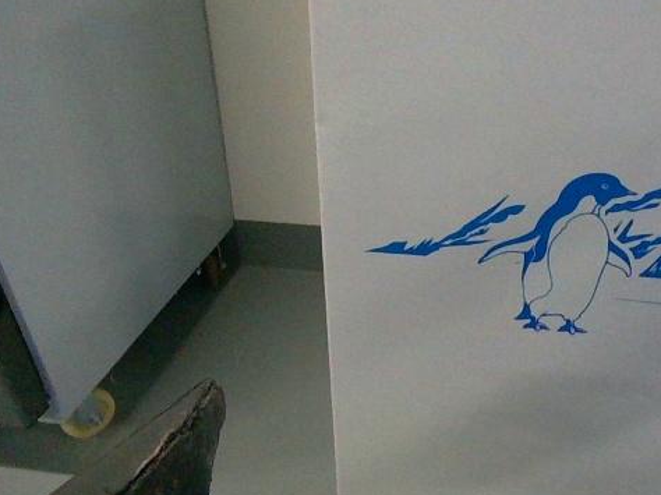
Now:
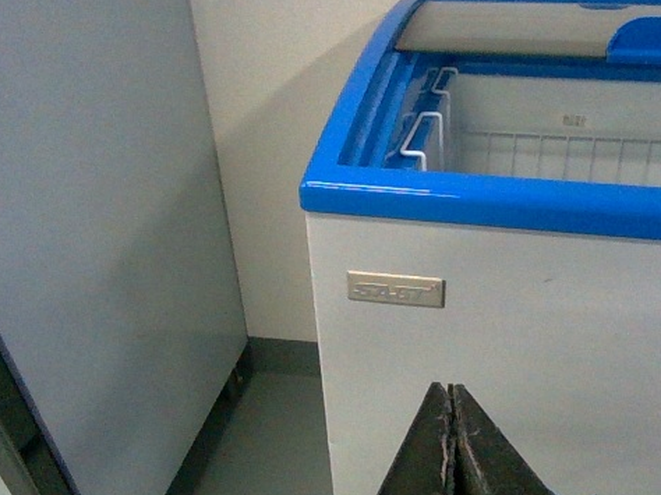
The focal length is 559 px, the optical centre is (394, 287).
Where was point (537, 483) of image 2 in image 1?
on the gripper
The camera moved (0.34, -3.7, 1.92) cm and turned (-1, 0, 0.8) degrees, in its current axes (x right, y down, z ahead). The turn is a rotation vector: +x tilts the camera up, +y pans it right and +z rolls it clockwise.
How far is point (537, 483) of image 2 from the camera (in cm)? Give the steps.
Same point in image 1: it moves with the camera, so can't triangulate
Depth by eye: about 7.4 cm
